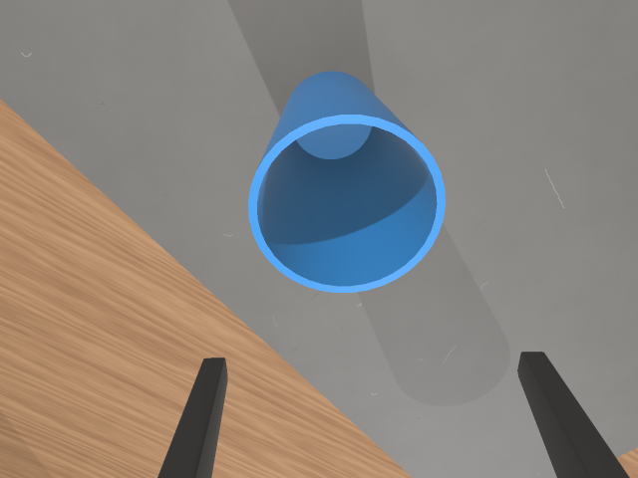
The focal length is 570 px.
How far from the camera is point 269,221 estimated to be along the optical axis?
0.213m

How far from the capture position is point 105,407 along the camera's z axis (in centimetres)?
38.4

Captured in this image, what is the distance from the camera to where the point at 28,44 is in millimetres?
271

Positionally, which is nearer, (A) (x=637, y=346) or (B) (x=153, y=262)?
(B) (x=153, y=262)

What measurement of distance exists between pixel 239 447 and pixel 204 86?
10.05 inches

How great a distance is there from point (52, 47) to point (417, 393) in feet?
0.974

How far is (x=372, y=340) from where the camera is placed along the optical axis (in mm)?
362

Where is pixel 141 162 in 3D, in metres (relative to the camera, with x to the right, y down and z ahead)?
(-0.093, -0.040, 0.301)

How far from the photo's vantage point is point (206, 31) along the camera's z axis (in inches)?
10.65

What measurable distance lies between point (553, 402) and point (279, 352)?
0.267m

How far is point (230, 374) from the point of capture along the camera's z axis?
1.225 ft

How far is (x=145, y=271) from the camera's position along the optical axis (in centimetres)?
33.4

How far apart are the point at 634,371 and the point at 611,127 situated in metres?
0.178

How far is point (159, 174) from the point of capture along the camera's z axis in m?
0.304

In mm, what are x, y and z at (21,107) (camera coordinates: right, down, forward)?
(-148, -66, 285)

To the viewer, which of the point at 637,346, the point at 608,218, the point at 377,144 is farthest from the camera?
the point at 637,346

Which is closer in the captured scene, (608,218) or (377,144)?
(377,144)

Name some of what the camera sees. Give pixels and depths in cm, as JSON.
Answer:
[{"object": "cup", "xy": [344, 189], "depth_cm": 27.1}]
